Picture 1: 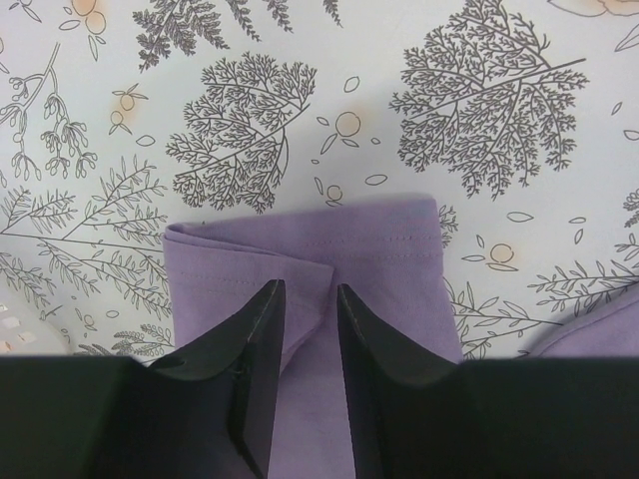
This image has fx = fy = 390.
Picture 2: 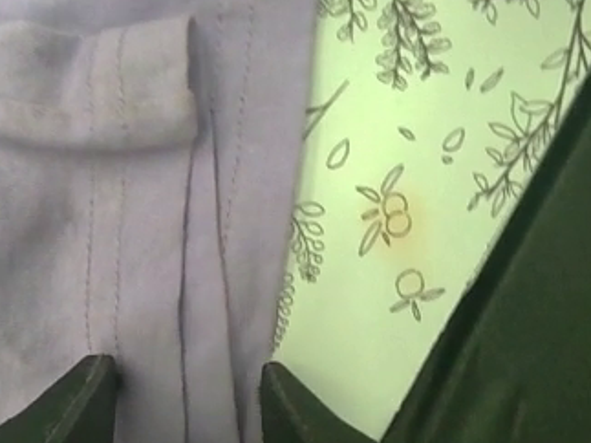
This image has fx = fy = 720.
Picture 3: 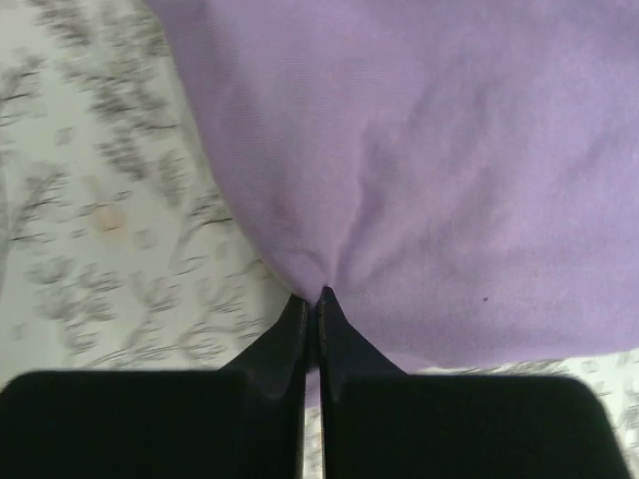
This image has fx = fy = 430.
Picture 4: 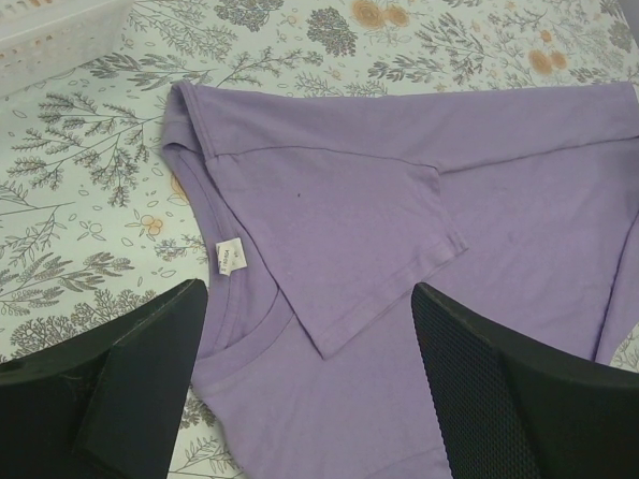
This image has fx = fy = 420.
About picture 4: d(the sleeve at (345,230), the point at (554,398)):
32.3 centimetres
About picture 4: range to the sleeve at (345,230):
38.4 centimetres
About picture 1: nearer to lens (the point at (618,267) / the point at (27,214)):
the point at (618,267)
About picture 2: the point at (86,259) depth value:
14.9 centimetres
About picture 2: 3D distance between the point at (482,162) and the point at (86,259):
8.5 centimetres
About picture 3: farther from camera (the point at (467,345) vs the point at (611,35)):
the point at (467,345)
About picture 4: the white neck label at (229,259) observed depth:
33.3 centimetres
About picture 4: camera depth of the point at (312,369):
34.0 centimetres
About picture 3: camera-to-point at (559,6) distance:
12.6 centimetres
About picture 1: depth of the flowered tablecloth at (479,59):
12.6 centimetres
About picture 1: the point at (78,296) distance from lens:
19.9 centimetres
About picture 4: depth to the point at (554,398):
6.2 centimetres
